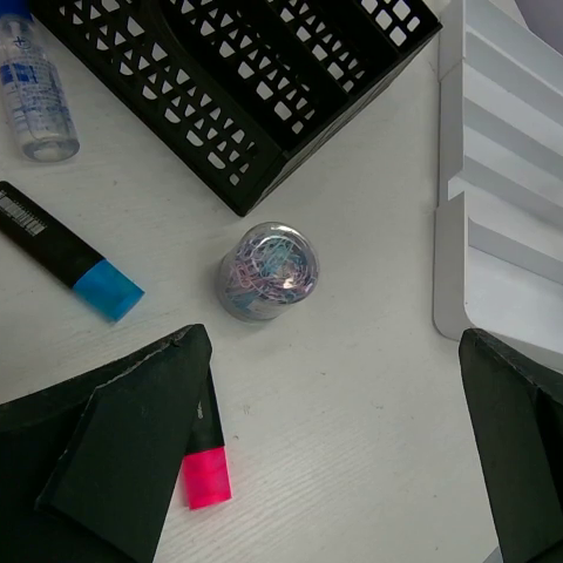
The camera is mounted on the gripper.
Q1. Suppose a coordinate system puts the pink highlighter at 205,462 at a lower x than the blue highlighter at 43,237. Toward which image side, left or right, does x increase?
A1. left

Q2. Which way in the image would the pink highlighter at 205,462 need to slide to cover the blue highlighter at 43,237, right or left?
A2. left

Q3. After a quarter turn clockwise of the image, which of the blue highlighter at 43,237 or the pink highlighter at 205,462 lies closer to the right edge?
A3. the blue highlighter

